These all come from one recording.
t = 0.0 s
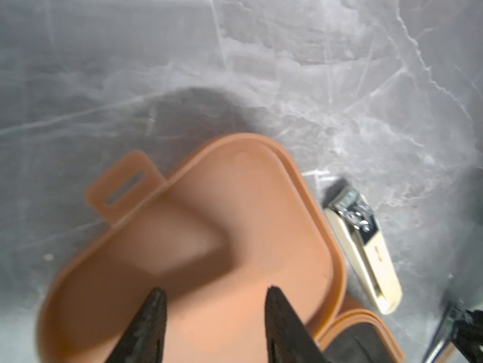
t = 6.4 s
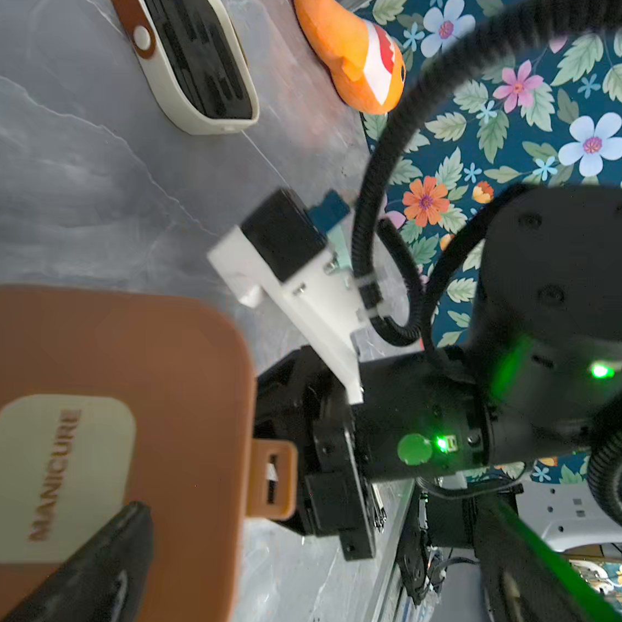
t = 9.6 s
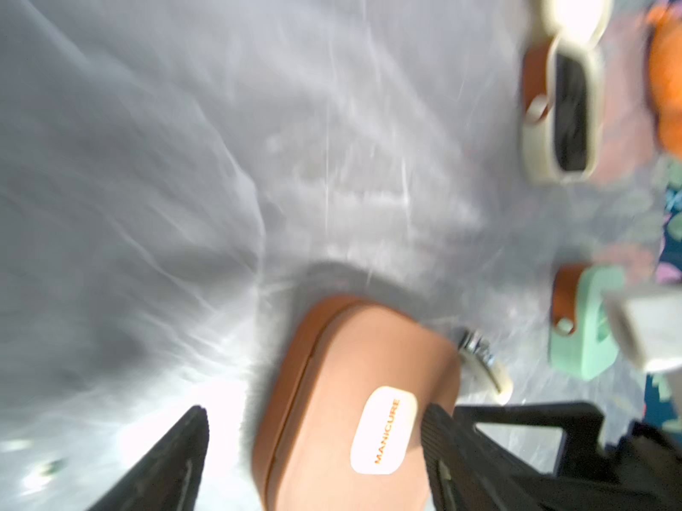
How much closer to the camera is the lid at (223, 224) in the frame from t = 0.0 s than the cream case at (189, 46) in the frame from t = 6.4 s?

6.1 inches

